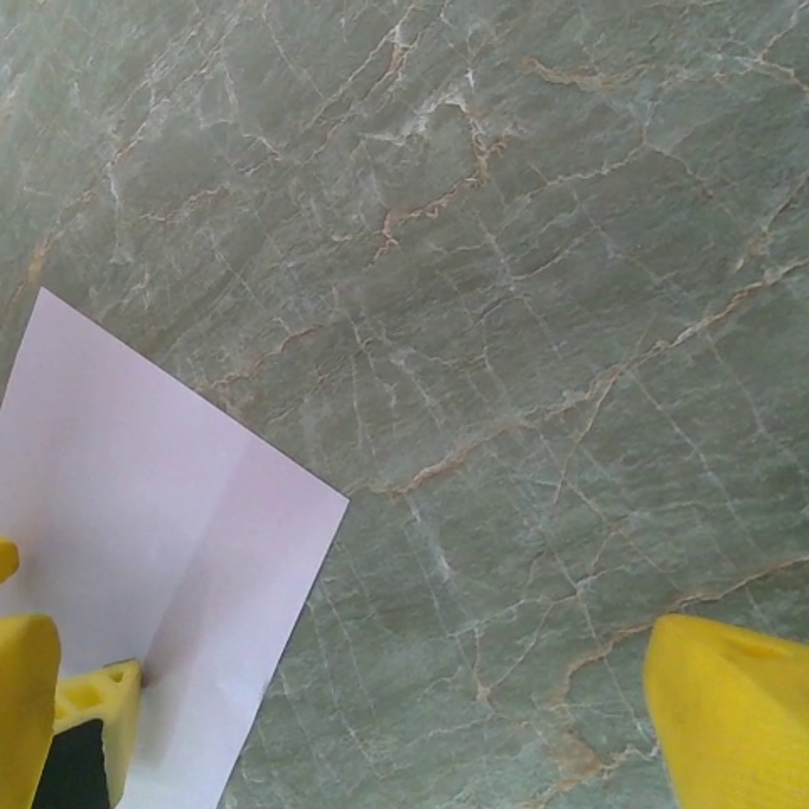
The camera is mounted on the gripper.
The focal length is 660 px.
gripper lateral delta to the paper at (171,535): left by 2.5 inches
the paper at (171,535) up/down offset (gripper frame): down by 2.7 inches
